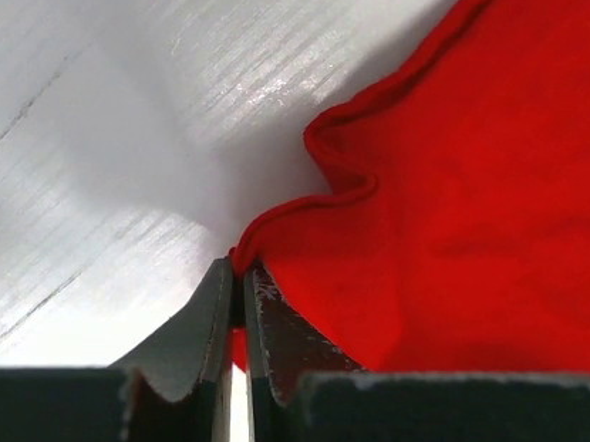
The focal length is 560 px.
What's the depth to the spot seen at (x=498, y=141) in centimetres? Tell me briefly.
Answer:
I'd say 16.6 centimetres.
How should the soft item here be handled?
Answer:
Keep a firm pinch on the edge of the cloth and move it slowly so it doesn't slip or bunch up.
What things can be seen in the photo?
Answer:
Red cloth, pale surface, dark gripper fingers
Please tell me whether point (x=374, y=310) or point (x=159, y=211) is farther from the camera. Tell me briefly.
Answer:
Point (x=374, y=310).
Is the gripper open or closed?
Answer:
Closed, pinching some fabric
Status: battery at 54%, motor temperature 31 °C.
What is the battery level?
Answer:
54%
